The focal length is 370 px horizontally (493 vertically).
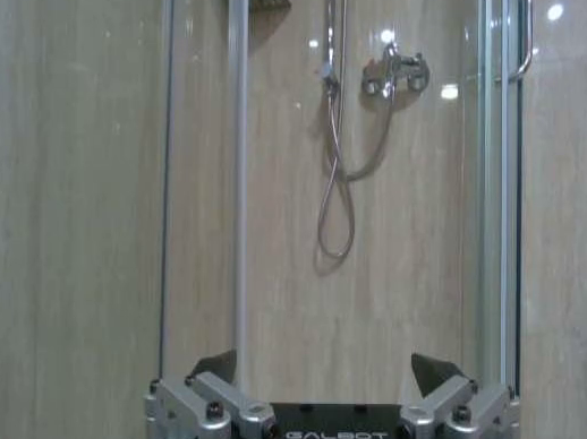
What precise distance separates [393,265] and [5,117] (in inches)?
36.26

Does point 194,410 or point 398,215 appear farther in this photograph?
point 398,215

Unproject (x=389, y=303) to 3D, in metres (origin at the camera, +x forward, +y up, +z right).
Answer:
(1.083, -0.187, 0.286)

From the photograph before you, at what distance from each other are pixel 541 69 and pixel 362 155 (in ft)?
1.723

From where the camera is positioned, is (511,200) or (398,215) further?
(398,215)

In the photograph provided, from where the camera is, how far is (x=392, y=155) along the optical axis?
1.123 metres

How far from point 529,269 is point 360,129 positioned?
0.563 meters

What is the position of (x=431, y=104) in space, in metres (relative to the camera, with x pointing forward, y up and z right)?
(1.103, 0.259, 0.414)

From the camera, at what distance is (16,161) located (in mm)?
574

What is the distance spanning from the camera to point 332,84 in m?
1.143

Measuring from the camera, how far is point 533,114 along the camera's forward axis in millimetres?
1013

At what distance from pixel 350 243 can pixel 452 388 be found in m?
0.985

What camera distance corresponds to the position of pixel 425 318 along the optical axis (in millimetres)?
1048

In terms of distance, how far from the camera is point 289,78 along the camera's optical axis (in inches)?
49.19

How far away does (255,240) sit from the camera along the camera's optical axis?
1.232m

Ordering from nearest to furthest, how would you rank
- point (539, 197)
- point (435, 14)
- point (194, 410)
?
point (194, 410) → point (539, 197) → point (435, 14)

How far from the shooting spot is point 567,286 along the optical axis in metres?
0.951

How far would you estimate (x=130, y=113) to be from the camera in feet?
2.120

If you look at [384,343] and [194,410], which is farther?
[384,343]

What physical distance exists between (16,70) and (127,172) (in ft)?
0.605

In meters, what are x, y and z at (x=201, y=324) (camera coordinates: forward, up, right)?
(1.122, -0.237, -0.278)

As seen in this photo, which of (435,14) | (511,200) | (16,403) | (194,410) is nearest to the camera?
(194,410)

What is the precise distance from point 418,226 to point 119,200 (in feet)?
2.616
